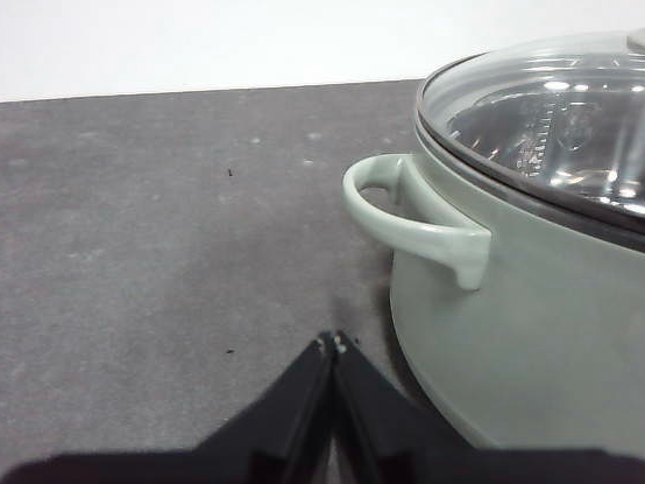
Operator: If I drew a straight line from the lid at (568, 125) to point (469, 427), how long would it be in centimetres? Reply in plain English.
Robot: It comes to 19.6 cm.
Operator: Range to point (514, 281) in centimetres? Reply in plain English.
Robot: It's roughly 17.9 cm from the lens.
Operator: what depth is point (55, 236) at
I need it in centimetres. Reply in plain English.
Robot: About 42.3 cm.
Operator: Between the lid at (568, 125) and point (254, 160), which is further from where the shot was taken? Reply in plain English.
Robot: Point (254, 160) is farther.
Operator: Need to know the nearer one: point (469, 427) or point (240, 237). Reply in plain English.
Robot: It looks like point (469, 427) is nearer.
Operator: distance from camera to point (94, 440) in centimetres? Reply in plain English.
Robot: Depth: 26.1 cm.
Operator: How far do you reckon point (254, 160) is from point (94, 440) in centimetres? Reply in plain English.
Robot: Roughly 34.0 cm in a straight line.
